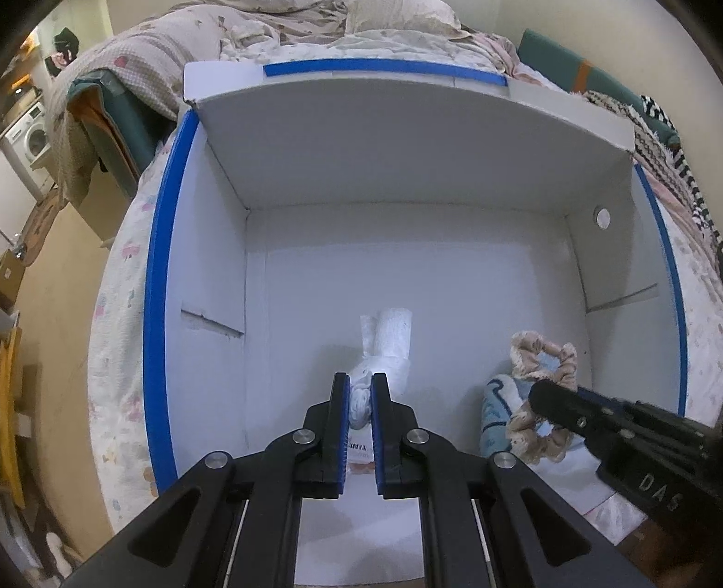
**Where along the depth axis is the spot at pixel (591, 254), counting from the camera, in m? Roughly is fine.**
It's 0.22 m away.

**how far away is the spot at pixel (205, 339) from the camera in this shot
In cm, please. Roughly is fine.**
14 cm.

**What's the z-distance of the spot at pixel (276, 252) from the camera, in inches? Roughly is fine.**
That's 9 in.

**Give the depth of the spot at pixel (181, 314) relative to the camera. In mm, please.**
About 111 mm from the camera.

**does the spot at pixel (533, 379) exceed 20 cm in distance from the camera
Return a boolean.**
False

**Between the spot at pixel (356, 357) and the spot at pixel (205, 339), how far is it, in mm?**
108 mm

